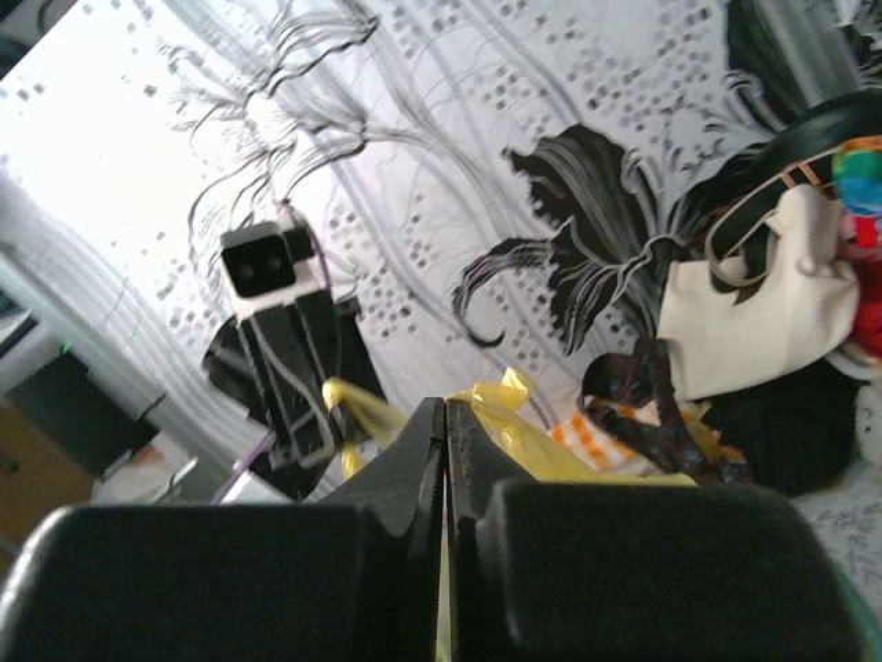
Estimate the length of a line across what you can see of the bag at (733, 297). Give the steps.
Physical size: about 25.3 cm
Opposite edges: (660, 319), (848, 264)
Size in pixels = sqrt((848 - 660)^2 + (319 - 264)^2) = 196 px
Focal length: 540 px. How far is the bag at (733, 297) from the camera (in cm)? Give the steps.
Distance = focal length * physical size / size in pixels = 540 * 25.3 / 196 = 69.7 cm
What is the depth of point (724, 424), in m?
0.665
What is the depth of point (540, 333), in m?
0.844
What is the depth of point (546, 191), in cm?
77.0
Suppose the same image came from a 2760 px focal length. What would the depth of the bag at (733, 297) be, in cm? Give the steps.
Distance = focal length * physical size / size in pixels = 2760 * 25.3 / 196 = 356.3 cm
